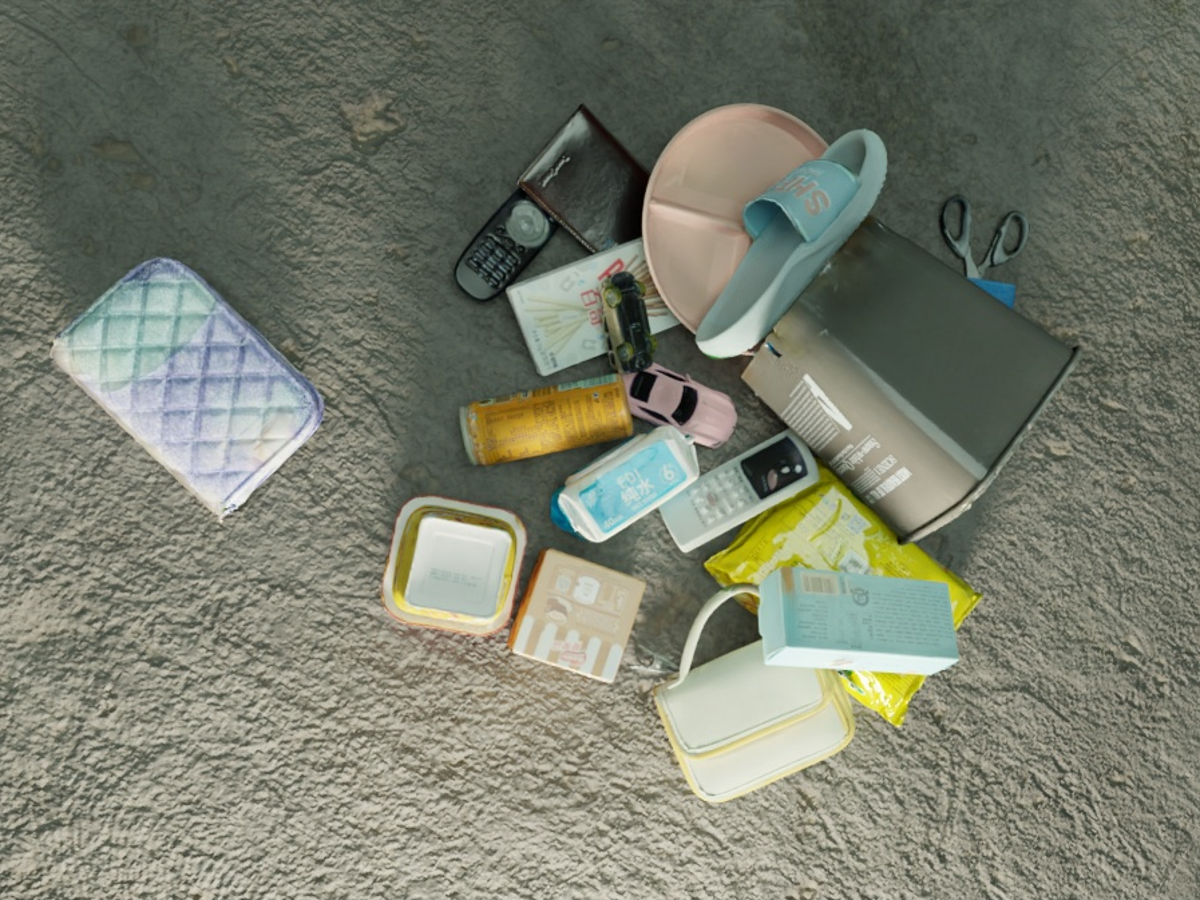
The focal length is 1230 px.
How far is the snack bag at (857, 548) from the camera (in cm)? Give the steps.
Endpoints: (740, 529), (924, 681)
Real span: about 22.7 cm
Span in the image = sqrt((924 - 740)^2 + (681 - 529)^2) = 239 px
Distance = focal length * real span / span in the image = 1230 * 22.7 / 239 = 116.8 cm
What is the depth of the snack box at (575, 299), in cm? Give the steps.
Endpoints: (521, 333), (654, 283)
Real span: about 13.0 cm
Span in the image = sqrt((654 - 521)^2 + (333 - 283)^2) = 142 px
Distance = focal length * real span / span in the image = 1230 * 13.0 / 142 = 112.6 cm
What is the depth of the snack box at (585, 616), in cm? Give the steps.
Endpoints: (519, 605), (629, 642)
Real span: about 10.3 cm
Span in the image = sqrt((629 - 519)^2 + (642 - 605)^2) = 116 px
Distance = focal length * real span / span in the image = 1230 * 10.3 / 116 = 109.2 cm
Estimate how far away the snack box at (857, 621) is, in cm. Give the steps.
Endpoints: (758, 614), (955, 627)
Real span: about 17.3 cm
Span in the image = sqrt((955 - 758)^2 + (627 - 614)^2) = 197 px
Distance = focal length * real span / span in the image = 1230 * 17.3 / 197 = 108.0 cm
